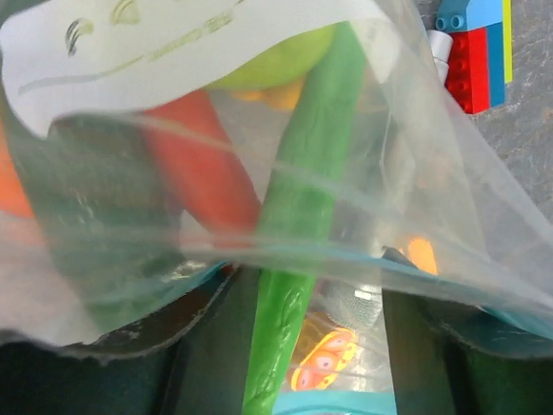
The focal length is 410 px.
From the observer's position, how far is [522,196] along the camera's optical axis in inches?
16.23

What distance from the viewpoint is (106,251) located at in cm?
24.9

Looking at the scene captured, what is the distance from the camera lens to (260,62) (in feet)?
0.691

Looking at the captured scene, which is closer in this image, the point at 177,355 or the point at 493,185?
the point at 177,355

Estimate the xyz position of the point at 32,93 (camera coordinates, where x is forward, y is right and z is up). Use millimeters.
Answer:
(225, -123, 58)

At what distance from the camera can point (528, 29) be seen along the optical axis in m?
0.354

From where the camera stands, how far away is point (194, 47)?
8.91 inches

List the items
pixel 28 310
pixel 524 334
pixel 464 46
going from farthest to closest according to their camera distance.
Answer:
pixel 464 46 → pixel 28 310 → pixel 524 334

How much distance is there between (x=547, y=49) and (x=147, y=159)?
1.255 feet

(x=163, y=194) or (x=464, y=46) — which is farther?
(x=464, y=46)

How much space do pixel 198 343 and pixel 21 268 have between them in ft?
0.676

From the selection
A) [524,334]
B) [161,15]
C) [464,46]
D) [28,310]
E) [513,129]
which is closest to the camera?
[524,334]

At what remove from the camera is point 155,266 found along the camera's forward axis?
242 millimetres

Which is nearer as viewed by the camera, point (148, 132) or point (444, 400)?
point (444, 400)

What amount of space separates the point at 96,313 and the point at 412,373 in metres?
0.208

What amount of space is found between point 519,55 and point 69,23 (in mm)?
361

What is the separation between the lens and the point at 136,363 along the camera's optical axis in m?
0.056

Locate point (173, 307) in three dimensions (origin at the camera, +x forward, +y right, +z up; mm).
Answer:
(95, -22, -22)

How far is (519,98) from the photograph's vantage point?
1.222 feet

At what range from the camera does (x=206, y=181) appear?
0.243 m

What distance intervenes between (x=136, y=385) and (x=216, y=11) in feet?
0.700

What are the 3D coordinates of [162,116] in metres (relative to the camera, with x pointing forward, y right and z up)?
(0.238, -0.063, 0.051)

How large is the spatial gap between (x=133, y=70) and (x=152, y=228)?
0.289 ft
